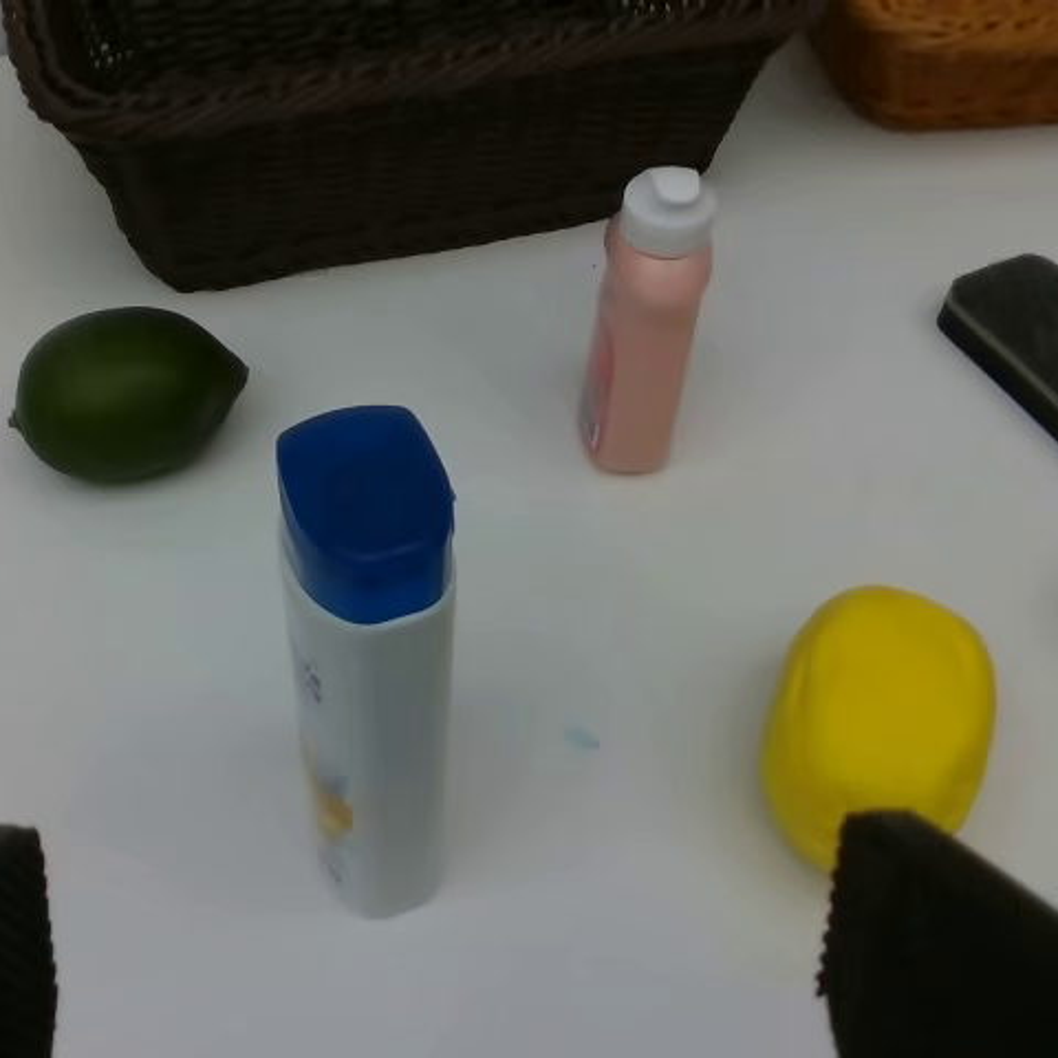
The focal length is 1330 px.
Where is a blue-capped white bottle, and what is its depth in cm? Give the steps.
Pixel: (373, 660)
Edge pixels: (294, 665), (450, 658)
Apparent size = √((450 - 294)² + (665 - 658)²) = 156 px
Real size ≈ 3.4 cm
Distance = focal length × real size / apparent size = 1330 × 3.4 / 156 = 29.0 cm
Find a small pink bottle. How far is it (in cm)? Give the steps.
Pixel: (646, 333)
Edge pixels: (598, 313), (696, 327)
Apparent size = √((696 - 598)² + (327 - 313)²) = 99 px
Real size ≈ 3.2 cm
Distance = focal length × real size / apparent size = 1330 × 3.2 / 99 = 43.0 cm
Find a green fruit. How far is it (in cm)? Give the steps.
Pixel: (128, 391)
Edge pixels: (39, 339), (204, 449)
Apparent size = √((204 - 39)² + (449 - 339)²) = 198 px
Real size ≈ 6.6 cm
Distance = focal length × real size / apparent size = 1330 × 6.6 / 198 = 44.3 cm
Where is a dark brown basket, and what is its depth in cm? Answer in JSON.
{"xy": [411, 177], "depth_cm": 51.1}
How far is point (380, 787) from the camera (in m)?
0.317
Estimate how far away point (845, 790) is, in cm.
35.7
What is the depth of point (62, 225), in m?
0.561
